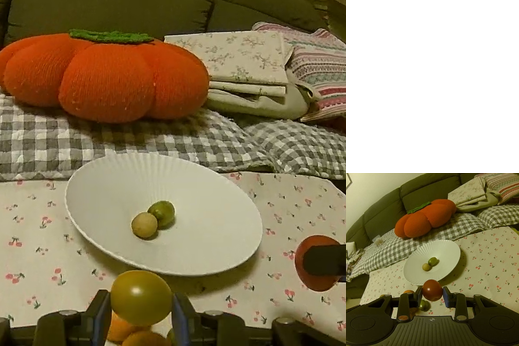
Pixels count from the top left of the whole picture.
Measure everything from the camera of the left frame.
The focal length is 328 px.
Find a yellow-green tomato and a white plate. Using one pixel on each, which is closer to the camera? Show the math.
Yellow-green tomato: pixel (141, 297), depth ~ 14.5 cm
White plate: pixel (203, 246), depth ~ 33.3 cm
Depths: 14.5 < 33.3
Closer: yellow-green tomato
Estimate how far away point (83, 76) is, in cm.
37.9
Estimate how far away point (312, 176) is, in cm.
52.5
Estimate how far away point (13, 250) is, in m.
0.30
